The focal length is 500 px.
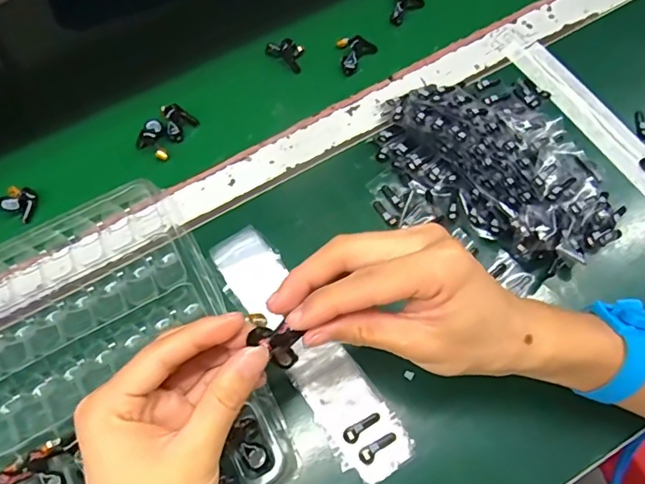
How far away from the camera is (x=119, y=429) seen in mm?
240

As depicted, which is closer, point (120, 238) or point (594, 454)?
point (594, 454)

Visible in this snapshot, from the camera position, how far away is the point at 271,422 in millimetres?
350

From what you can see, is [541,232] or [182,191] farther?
[182,191]

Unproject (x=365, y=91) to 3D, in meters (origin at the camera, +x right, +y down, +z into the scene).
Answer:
(0.040, -0.137, 0.461)

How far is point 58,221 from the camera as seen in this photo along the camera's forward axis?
402 millimetres

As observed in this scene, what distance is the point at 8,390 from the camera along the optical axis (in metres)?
0.353

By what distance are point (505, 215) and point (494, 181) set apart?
2.8cm

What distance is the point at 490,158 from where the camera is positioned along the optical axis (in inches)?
15.46

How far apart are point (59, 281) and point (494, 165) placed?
1.129 feet

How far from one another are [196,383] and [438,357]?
13.7cm

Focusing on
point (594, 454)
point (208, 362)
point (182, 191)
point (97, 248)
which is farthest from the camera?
point (182, 191)

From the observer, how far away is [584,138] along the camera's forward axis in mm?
429

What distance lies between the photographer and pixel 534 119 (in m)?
0.424

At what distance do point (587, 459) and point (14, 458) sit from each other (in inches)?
14.94

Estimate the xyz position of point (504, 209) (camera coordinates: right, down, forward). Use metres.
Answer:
(0.138, -0.025, 0.382)

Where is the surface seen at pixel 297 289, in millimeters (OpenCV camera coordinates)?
(-13, 26, 269)

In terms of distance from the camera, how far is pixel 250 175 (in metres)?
0.433

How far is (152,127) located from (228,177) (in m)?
0.086

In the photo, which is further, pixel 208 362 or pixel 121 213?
pixel 121 213

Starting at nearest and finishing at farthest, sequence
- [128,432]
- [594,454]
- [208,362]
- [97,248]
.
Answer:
[128,432] < [208,362] < [594,454] < [97,248]

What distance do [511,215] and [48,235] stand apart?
35.9 centimetres

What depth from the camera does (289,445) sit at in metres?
0.346
